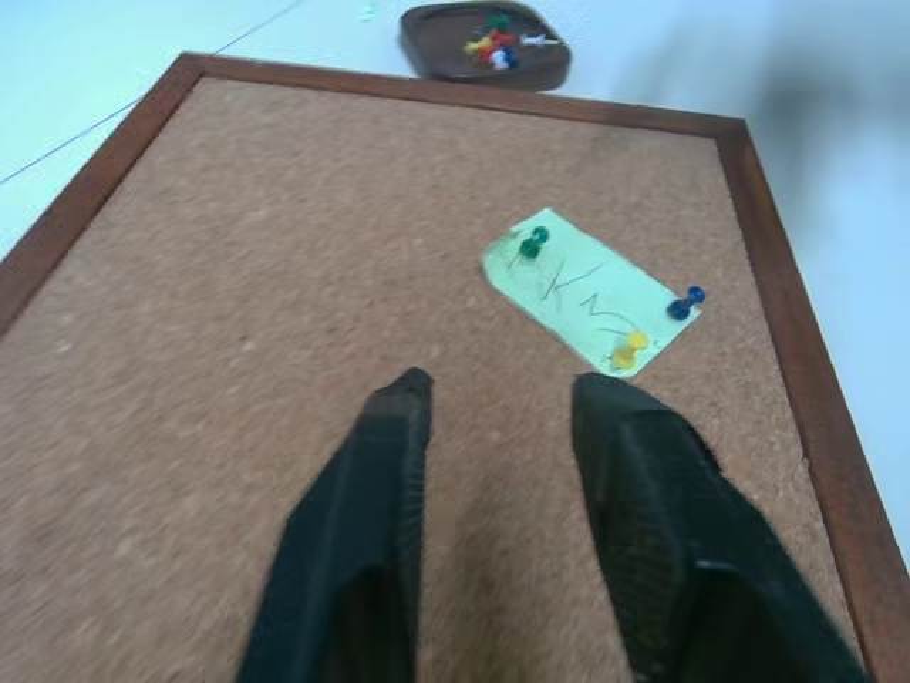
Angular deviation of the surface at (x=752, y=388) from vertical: 89 deg
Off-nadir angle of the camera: 37 deg
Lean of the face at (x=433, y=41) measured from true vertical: 88 deg
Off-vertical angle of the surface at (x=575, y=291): 87 deg
